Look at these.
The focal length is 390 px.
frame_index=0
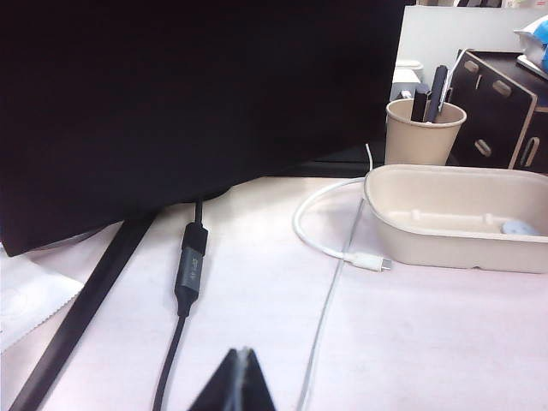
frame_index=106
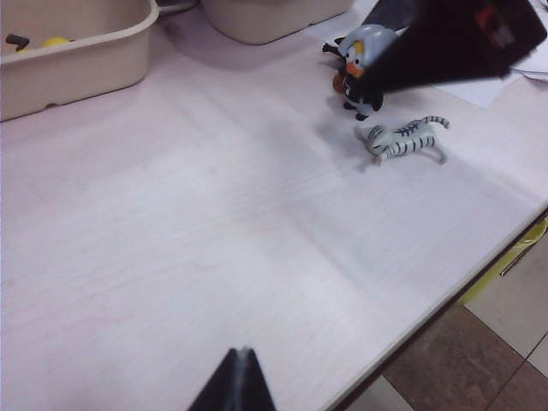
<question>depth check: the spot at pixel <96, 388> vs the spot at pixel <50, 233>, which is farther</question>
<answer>spot at pixel <50, 233></answer>
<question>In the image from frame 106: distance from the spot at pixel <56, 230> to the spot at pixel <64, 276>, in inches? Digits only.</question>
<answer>1.2</answer>
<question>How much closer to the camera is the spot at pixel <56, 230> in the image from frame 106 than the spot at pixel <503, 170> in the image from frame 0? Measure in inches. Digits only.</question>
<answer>6.5</answer>
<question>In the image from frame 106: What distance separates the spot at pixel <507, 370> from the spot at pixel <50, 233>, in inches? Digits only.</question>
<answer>39.3</answer>
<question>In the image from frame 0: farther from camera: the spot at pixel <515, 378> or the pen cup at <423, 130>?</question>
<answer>pen cup at <423, 130></answer>
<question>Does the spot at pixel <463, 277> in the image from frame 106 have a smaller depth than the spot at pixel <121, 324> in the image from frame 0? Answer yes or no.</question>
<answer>yes</answer>
